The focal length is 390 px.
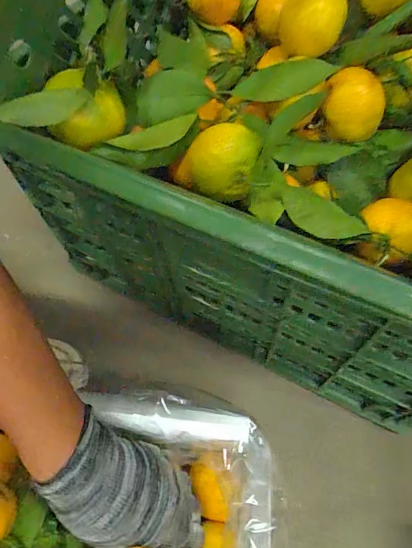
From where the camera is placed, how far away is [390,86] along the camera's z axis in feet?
1.094

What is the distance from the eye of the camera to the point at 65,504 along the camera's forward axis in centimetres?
25.1

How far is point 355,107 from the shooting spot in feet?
1.063

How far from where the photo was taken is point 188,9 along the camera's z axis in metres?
0.374

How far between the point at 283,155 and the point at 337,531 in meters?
0.393

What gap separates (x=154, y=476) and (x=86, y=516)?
0.171ft

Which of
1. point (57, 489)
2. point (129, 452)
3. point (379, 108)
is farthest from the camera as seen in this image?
point (379, 108)

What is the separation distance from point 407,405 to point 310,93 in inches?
12.26

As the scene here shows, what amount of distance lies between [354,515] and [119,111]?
465 mm

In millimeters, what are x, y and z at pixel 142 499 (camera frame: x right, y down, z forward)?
(-45, 160, 277)

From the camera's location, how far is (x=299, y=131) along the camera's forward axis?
34.3 centimetres

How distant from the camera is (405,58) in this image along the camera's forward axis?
32.7 cm

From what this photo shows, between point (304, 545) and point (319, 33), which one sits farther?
point (304, 545)

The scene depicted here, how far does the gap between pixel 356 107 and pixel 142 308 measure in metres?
0.374

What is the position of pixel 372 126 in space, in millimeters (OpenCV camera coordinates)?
(142, -126, 333)

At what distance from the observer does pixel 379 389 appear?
1.296 feet

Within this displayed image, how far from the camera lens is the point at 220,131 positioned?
0.301 metres

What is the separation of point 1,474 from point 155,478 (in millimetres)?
131

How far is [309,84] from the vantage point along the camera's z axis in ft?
1.062

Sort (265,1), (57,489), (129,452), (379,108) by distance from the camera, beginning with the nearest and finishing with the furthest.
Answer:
(57,489) → (129,452) → (379,108) → (265,1)

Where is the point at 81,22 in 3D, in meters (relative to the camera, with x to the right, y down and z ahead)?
(-0.097, -0.197, 0.305)

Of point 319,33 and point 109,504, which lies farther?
point 319,33

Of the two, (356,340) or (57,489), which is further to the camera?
(356,340)
